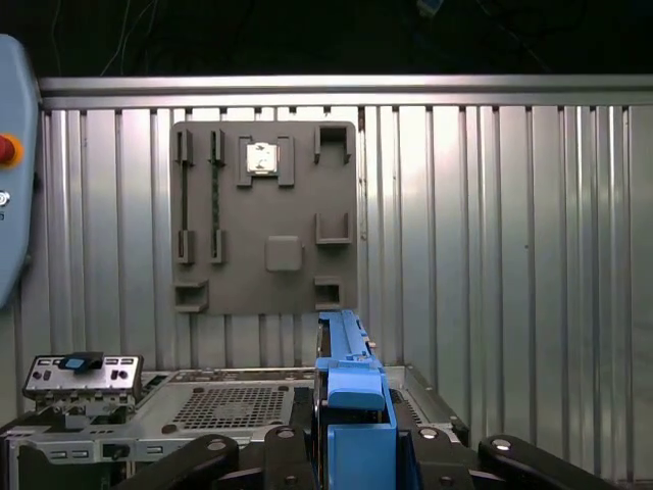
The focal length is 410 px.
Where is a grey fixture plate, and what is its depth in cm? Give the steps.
Position in the image: (266, 214)
Opposite edges: (263, 121), (263, 313)
Span in the image = 313 - 121 = 192 px
True span ≈ 21.7 cm
Distance = focal length * true span / span in the image = 410 * 21.7 / 192 = 46.3 cm
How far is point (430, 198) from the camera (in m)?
0.475
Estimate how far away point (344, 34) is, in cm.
130.8
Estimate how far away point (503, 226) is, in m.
0.477
